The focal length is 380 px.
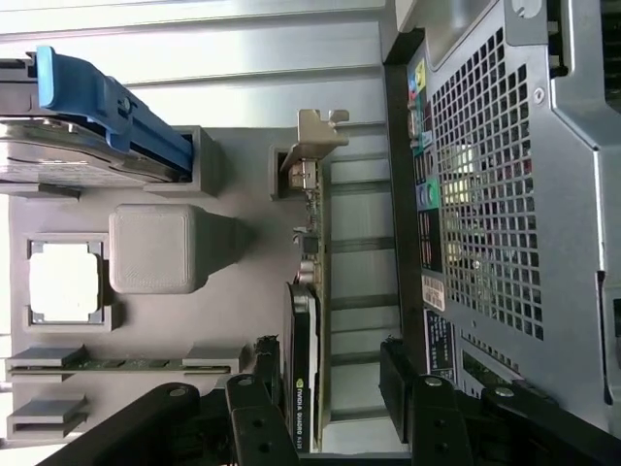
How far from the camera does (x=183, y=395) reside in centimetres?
9.7

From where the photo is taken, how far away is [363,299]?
26.7 centimetres

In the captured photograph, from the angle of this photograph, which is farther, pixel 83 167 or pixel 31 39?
pixel 31 39

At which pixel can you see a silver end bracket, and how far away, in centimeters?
[315, 136], 14.0 centimeters

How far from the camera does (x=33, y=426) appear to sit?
23.7cm

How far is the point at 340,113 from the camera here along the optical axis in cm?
13.9

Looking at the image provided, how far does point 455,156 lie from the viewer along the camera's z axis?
7.29 inches

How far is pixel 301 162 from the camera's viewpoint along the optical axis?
7.32 inches

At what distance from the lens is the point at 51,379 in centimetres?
23.4

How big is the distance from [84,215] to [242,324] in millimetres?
129

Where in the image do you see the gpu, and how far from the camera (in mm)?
(312, 321), 186 mm

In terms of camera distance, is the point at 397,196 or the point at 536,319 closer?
the point at 536,319

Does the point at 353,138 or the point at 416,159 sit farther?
the point at 353,138

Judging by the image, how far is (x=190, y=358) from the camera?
23.8 centimetres

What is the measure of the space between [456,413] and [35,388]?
0.938 ft

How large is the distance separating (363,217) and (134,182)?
0.483ft

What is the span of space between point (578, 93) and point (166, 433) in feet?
0.478

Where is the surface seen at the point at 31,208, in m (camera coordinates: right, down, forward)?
(-0.188, -0.020, 0.255)

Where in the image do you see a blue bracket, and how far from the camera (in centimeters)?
(108,97), 12.0 centimeters

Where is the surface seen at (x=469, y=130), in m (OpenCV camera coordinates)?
(0.072, -0.048, 0.171)
